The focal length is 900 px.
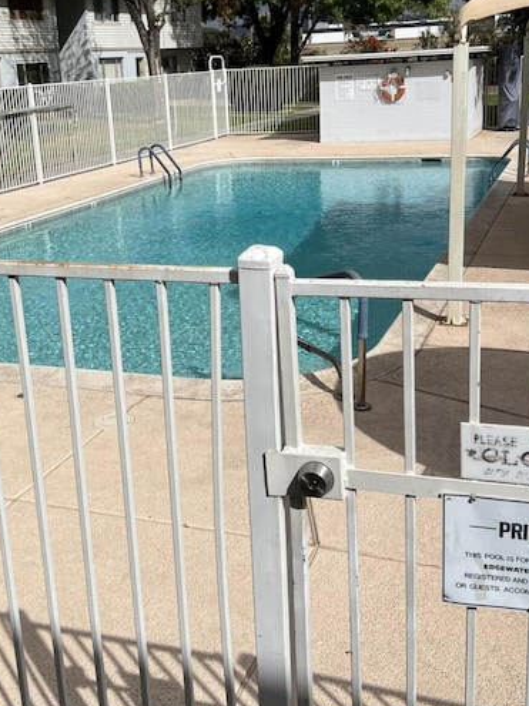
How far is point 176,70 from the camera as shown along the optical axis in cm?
4381

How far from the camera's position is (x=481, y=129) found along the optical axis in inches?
841

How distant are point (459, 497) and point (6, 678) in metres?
2.17

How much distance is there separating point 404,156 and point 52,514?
15325 mm

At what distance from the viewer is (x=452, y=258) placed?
7.07 m

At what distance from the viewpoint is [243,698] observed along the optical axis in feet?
9.68

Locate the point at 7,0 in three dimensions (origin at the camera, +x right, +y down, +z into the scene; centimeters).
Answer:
(-954, -1310, 3241)

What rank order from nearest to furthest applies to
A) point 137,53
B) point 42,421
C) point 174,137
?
point 42,421 → point 174,137 → point 137,53

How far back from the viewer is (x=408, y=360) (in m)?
1.44

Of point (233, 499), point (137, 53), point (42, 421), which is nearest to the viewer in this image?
point (233, 499)

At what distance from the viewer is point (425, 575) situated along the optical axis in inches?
143

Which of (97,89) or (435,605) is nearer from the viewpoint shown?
(435,605)

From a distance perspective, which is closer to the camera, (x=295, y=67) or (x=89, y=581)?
(x=89, y=581)

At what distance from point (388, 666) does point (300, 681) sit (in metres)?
1.45

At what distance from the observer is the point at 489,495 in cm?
143

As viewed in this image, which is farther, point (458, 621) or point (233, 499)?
point (233, 499)

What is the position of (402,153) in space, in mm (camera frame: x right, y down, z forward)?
(2843, -4130, 18622)

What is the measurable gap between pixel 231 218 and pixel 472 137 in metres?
7.99

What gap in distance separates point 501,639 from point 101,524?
1.83 metres

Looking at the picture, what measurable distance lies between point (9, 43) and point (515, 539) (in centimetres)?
3462

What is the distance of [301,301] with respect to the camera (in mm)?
8859

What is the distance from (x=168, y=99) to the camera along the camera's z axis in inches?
810

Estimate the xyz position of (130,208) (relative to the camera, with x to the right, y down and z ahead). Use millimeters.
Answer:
(-2256, -2423, 14888)
